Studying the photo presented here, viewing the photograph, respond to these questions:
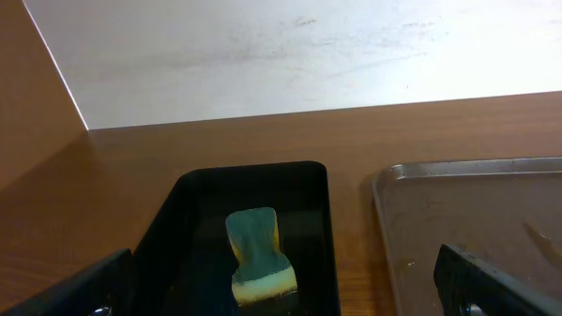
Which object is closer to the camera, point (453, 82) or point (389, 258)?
point (389, 258)

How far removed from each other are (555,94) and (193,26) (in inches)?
26.73

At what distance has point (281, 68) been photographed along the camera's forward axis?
594 mm

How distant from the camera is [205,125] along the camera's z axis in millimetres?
650

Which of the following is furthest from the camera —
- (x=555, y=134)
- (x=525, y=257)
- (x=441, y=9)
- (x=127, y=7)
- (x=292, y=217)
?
(x=127, y=7)

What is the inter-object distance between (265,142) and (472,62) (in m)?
0.402

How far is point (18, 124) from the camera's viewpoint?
1.874 feet

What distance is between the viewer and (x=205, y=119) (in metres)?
0.676

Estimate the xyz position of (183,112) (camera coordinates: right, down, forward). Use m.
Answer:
(-0.214, -0.101, 0.673)

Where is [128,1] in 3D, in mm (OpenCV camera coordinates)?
(-284, -292, 568)

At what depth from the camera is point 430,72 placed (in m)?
0.558

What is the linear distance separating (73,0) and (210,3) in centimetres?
26.9

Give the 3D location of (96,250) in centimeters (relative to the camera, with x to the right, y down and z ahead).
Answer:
(-21.9, 11.0, 36.5)

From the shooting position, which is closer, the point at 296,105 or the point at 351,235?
the point at 351,235

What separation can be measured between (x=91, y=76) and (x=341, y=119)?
53.8cm

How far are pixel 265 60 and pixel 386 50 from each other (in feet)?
0.745

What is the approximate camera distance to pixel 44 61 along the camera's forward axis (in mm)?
629

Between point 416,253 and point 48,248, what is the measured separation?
0.431 meters

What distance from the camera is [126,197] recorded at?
0.456 m

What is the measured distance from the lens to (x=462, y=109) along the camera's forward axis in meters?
0.539

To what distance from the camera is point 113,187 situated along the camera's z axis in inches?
19.22

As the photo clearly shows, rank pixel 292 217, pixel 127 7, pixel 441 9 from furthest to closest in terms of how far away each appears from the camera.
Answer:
1. pixel 127 7
2. pixel 441 9
3. pixel 292 217

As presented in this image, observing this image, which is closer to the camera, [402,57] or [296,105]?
[402,57]
